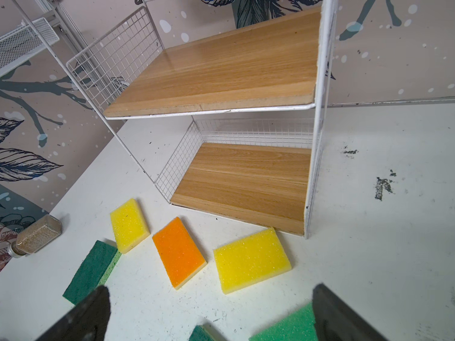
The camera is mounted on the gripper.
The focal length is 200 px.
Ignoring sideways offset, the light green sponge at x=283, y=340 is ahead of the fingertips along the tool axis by 8.4 cm.
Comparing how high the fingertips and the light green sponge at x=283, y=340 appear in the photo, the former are higher.
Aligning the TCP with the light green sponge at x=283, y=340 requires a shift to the right.
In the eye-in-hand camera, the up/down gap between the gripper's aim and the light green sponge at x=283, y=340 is 20.7 cm down.
